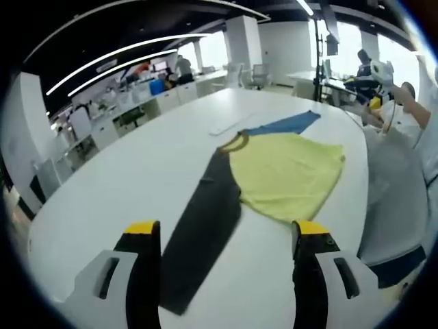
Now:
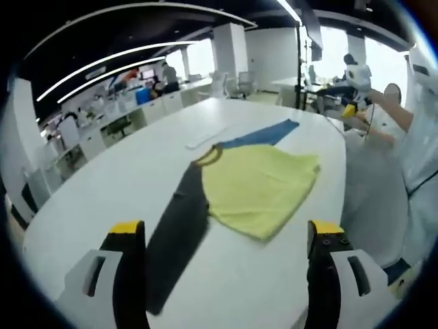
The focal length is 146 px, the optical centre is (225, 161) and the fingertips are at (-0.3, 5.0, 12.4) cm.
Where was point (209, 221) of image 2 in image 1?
[241, 207]
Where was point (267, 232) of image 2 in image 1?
[303, 218]
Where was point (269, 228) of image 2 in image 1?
[305, 215]
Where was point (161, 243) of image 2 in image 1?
[188, 233]
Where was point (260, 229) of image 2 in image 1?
[296, 216]
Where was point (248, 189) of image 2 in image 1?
[279, 175]
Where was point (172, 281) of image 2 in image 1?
[202, 274]
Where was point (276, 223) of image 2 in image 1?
[311, 209]
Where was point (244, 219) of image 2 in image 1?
[279, 206]
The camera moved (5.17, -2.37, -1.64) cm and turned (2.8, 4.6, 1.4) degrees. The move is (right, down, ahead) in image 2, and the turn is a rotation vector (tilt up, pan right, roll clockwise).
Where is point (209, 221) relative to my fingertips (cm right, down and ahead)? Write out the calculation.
Same point in image 1: (241, 207)
Lens distortion: too large to triangulate
Depth by eye ~ 31.9 cm
Right of the camera ~ -3.7 cm
Down from the camera ~ 13.9 cm
From the fingertips = (right, down, depth) - fingertips = (-3.7, 13.9, 31.9) - (-0.3, 5.0, 12.4) = (-3.4, 8.9, 19.5) cm
Between the fingers? no
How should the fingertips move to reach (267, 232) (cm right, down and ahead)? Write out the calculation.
Same point in image 1: (303, 218)
Lens distortion: too large to triangulate
Depth by eye ~ 26.6 cm
Right of the camera ~ 8.7 cm
Down from the camera ~ 14.5 cm
From the fingertips = (right, down, depth) - fingertips = (8.7, 14.5, 26.6) - (-0.3, 5.0, 12.4) = (9.0, 9.5, 14.2) cm
Between the fingers? no
